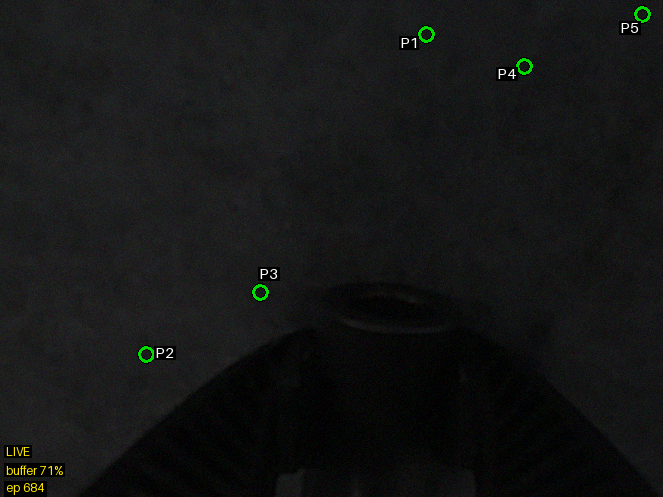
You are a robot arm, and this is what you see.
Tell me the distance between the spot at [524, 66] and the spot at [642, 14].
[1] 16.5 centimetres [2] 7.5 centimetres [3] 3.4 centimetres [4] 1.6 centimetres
[4]
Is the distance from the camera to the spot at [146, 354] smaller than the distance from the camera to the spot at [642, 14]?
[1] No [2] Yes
[1]
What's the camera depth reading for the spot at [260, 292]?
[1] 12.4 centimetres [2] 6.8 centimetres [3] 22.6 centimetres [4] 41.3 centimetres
[1]
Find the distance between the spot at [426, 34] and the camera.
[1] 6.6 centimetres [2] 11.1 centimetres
[2]
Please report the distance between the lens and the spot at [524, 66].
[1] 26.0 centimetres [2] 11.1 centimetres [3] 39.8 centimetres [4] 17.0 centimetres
[2]
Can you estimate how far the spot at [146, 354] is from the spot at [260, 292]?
1.8 centimetres
